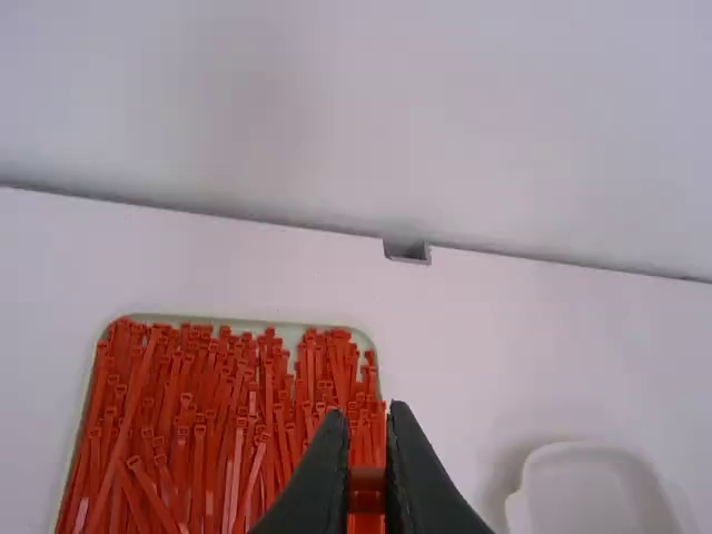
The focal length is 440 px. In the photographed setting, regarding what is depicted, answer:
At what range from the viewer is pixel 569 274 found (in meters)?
0.65

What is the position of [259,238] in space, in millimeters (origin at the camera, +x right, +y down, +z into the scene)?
(-121, -37, 497)

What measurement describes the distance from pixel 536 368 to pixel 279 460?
336 millimetres

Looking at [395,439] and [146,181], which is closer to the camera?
[395,439]

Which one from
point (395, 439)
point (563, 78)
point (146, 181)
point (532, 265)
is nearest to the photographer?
point (395, 439)

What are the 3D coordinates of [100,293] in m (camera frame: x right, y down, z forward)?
(-0.249, 0.021, 0.404)

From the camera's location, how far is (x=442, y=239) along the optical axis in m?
0.61

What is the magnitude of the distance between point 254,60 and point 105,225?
0.755ft

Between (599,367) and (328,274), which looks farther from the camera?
(599,367)

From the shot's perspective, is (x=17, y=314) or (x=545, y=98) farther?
(x=545, y=98)

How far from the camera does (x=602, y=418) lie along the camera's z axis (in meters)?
0.54

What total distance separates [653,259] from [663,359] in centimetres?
17.6

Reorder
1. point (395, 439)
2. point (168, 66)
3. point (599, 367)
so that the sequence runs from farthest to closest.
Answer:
point (599, 367) → point (168, 66) → point (395, 439)

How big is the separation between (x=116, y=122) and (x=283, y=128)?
152mm

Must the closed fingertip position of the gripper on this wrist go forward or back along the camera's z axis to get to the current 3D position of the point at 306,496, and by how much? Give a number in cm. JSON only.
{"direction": "back", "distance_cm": 3.6}

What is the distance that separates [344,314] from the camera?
0.49m

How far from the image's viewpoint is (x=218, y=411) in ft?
1.25

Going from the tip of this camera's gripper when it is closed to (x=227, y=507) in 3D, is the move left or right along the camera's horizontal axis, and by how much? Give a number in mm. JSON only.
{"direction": "left", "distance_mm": 111}

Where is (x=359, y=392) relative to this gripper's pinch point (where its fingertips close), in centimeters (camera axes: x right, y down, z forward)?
(-0.6, 8.7, 34.3)

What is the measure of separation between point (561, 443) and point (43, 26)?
23.25 inches

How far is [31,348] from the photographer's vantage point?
0.36 metres

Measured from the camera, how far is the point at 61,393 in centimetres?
35.3

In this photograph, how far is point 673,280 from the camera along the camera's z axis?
74.1cm

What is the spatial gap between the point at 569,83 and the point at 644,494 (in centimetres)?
44.7

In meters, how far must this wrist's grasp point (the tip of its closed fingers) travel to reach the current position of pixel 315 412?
0.33

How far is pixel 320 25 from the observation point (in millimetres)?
338

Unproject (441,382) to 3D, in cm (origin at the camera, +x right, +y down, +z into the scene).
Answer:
(8.4, 12.4, 48.5)
